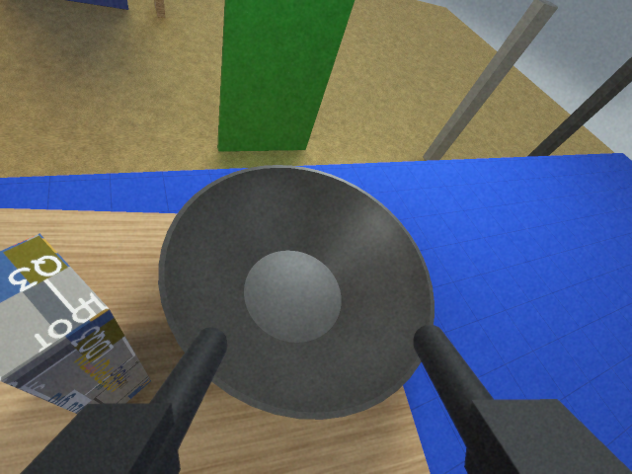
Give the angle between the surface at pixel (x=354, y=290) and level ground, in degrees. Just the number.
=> 39
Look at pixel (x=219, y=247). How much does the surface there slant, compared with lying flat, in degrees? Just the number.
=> 41
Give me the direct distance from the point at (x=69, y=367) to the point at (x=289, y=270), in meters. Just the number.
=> 0.202
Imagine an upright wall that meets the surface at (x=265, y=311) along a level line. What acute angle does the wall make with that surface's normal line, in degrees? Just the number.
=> 0
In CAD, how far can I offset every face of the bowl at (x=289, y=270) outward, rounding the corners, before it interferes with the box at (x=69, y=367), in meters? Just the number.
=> 0.022
